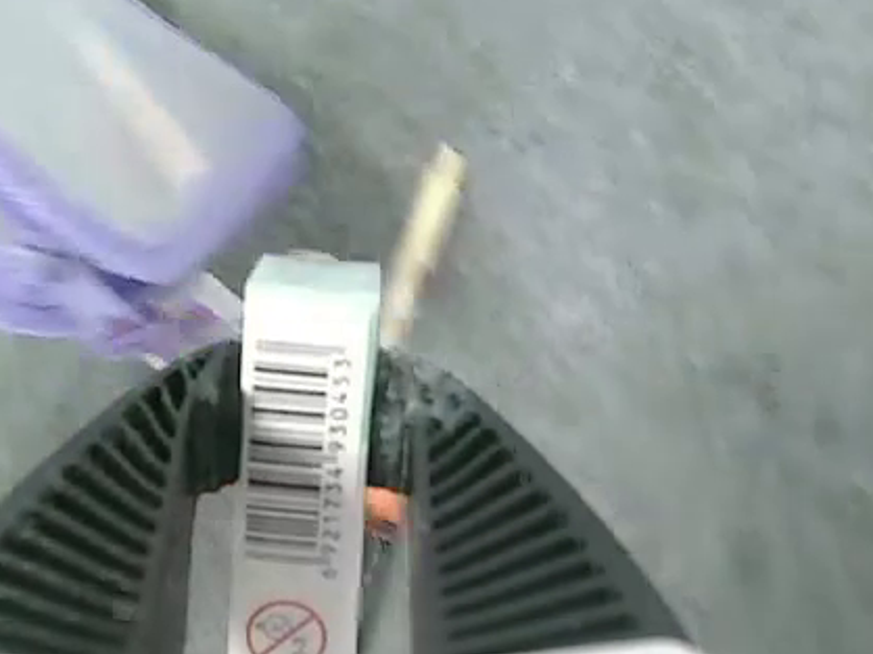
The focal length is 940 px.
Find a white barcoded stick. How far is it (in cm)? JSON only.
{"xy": [305, 504], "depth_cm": 12.0}
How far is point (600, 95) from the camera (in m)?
0.369
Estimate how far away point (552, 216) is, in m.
0.349
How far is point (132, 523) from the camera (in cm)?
9.5
